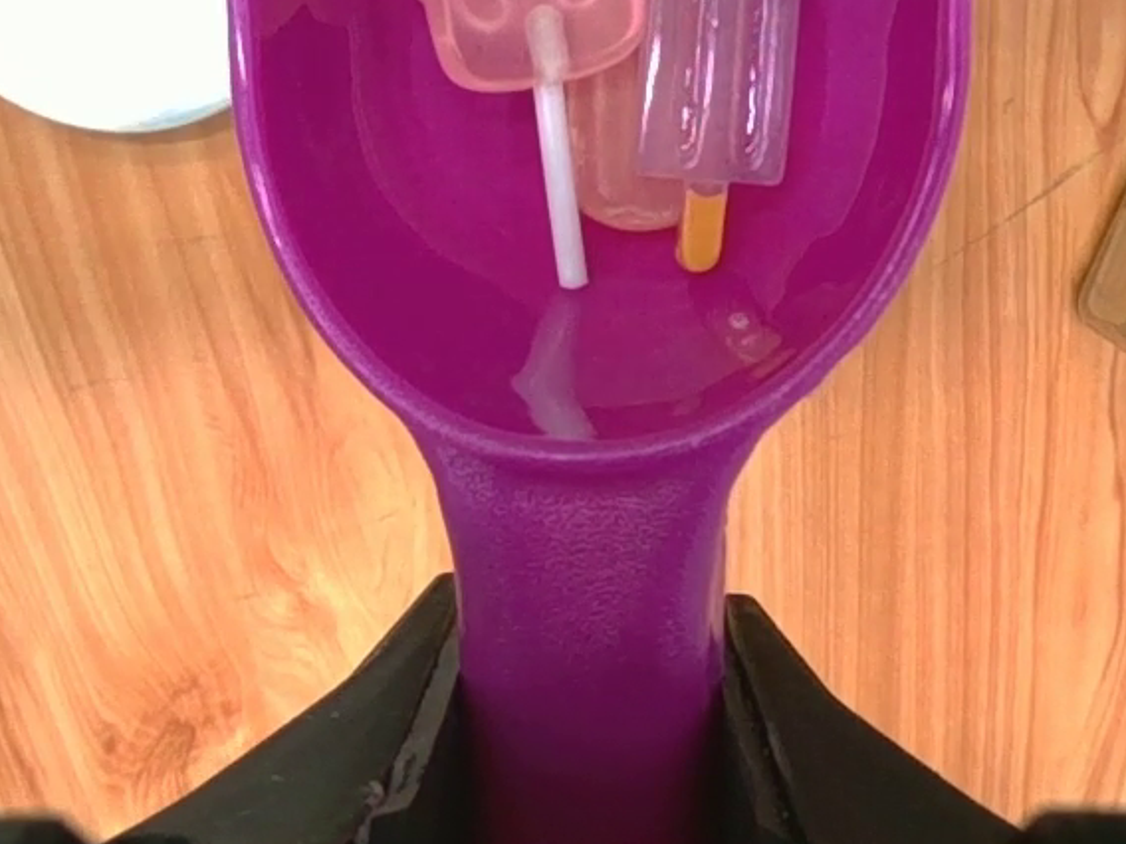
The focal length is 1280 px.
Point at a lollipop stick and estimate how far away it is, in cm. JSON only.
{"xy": [548, 44], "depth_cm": 9.6}
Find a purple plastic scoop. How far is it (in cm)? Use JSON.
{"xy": [591, 397], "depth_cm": 9.6}
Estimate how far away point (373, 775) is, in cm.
8.9
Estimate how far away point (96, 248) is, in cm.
28.3
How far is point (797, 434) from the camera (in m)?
0.331
